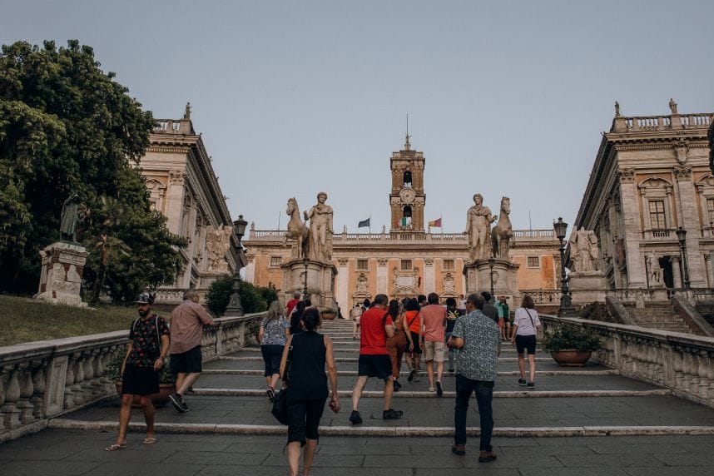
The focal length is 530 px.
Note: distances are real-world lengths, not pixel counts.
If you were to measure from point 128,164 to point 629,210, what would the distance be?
34.0m

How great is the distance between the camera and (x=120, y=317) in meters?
19.2

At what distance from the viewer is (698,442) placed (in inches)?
236

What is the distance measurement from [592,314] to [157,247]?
2097cm

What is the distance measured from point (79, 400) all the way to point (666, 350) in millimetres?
9674

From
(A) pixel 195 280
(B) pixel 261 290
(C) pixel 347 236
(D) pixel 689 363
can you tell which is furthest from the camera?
(C) pixel 347 236

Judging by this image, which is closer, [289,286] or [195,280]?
[289,286]

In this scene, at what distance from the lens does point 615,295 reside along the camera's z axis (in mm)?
25865

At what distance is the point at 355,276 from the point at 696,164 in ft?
126

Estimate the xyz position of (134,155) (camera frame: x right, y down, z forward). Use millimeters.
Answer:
(-11633, -4420, 28828)

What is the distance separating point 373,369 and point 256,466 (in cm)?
259

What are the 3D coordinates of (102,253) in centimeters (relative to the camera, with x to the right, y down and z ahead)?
(-1135, 64, 2499)

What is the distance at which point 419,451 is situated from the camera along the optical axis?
19.8ft

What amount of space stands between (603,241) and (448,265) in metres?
18.5

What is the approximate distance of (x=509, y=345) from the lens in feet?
56.0

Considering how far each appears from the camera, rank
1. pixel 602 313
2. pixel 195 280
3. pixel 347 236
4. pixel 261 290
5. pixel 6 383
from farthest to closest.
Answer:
pixel 347 236 > pixel 195 280 > pixel 261 290 > pixel 602 313 > pixel 6 383

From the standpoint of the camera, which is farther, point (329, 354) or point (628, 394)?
point (628, 394)

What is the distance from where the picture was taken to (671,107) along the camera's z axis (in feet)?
131

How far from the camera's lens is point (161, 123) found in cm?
4193

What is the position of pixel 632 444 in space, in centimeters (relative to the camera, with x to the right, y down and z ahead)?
(321, 241, 599)

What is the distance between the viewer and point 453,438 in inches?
261

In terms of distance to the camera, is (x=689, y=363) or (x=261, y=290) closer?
(x=689, y=363)

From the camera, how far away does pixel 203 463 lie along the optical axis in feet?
18.6
